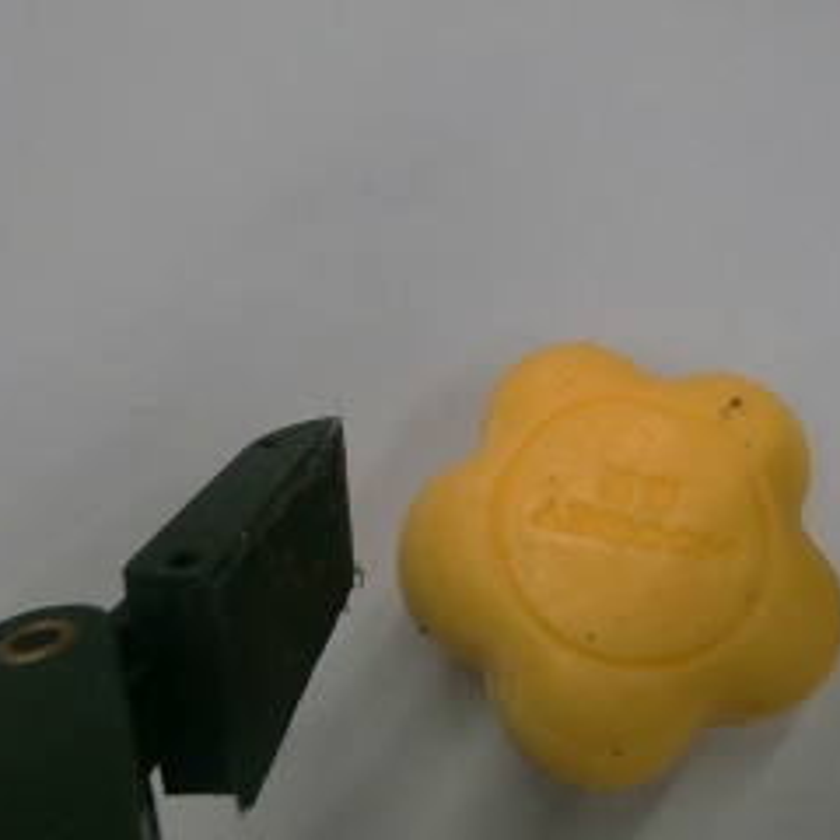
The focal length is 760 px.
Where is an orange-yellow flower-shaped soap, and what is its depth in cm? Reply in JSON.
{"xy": [621, 579], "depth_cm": 10.1}
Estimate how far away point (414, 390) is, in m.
0.15
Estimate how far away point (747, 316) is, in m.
0.16
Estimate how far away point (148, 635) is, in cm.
6.7
